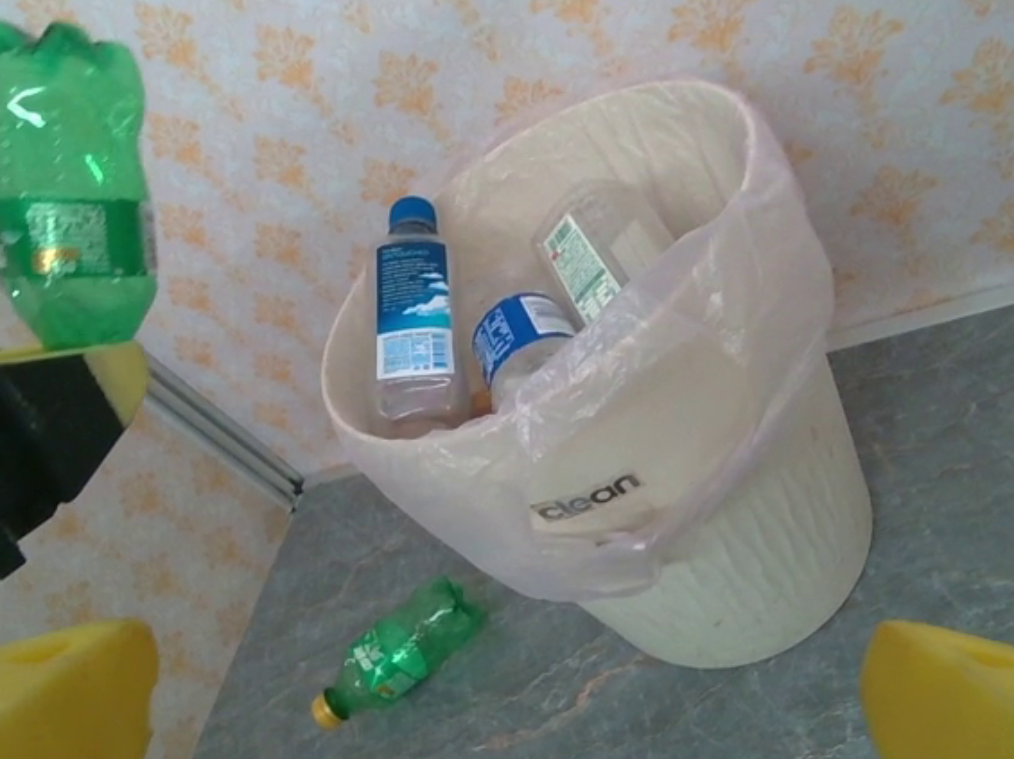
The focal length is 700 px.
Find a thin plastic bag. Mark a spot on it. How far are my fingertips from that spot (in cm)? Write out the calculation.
Where the fingertips would meet: pixel (512, 654), depth ~ 9.3 cm
Thin plastic bag: pixel (568, 490), depth ~ 30.9 cm
Forward = object depth - fingertip depth = 30.9 - 9.3 = 21.6 cm
Right of the fingertips ~ 2.5 cm
Down from the fingertips ~ 0.9 cm
Straight-line distance = sqrt(forward**2 + right**2 + down**2) = sqrt(21.6**2 + 2.5**2 + 0.9**2) = 21.8 cm
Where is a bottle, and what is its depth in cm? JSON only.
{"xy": [58, 99], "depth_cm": 27.4}
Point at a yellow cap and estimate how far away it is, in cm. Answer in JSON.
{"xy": [320, 709], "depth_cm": 58.6}
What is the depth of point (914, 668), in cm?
8.3
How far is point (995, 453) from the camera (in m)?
0.46
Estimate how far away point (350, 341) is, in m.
0.43
